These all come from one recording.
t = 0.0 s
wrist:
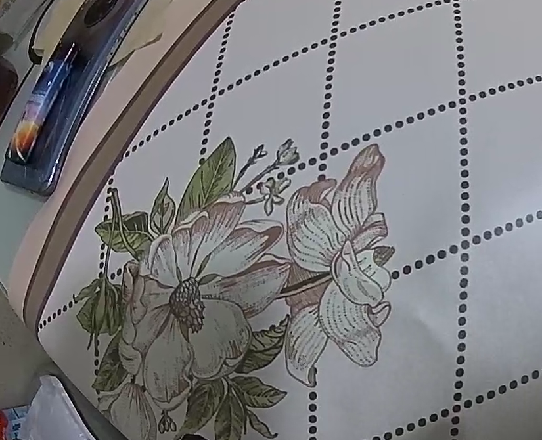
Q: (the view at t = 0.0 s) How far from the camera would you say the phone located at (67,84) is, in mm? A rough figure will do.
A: Its depth is about 227 mm.
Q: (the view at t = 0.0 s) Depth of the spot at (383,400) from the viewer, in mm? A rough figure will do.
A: Approximately 136 mm.
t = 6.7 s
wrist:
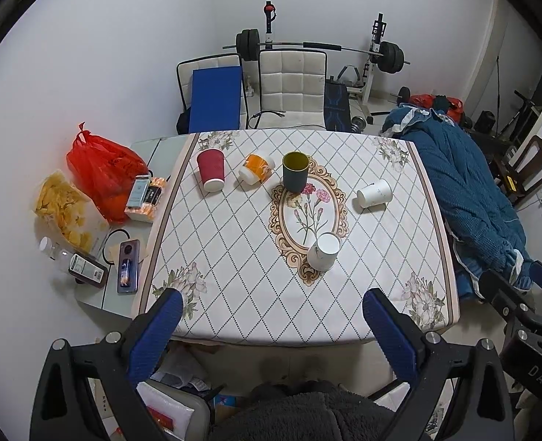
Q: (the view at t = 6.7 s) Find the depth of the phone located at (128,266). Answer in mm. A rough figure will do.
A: Maybe 525 mm.
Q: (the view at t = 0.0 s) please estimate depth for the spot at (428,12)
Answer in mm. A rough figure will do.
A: It's about 165 mm away.
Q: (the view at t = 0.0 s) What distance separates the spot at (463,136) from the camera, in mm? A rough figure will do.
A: Somewhere near 147 mm.
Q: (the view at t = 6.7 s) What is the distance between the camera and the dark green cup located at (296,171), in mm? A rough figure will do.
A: The camera is 539 mm from the dark green cup located at (296,171).
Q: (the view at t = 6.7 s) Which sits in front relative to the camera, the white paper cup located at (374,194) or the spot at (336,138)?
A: It's the white paper cup located at (374,194).
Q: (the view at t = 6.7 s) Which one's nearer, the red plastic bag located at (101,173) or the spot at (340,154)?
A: The red plastic bag located at (101,173) is nearer the lens.
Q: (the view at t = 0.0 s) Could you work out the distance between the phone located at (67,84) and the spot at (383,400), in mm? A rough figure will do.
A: About 253 mm, straight-line.
